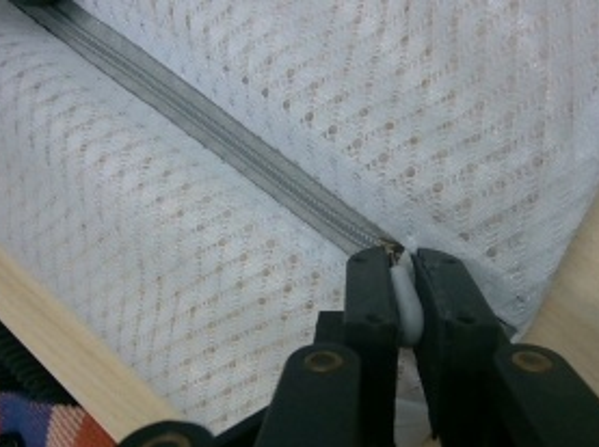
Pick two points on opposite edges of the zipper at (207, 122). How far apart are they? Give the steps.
True size ≈ 1.1 cm
Edge pixels: (196, 139), (219, 107)
Size in the image = √((219 − 196)² + (139 − 107)²) = 39 px
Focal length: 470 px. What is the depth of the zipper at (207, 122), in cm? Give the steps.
Distance = focal length × true size / size in the image = 470 × 1.1 / 39 = 13.3 cm
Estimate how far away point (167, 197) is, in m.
0.114
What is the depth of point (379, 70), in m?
0.115
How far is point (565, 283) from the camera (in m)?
0.104
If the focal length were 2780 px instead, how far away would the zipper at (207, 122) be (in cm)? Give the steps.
Distance = focal length × true size / size in the image = 2780 × 1.1 / 39 = 78.4 cm
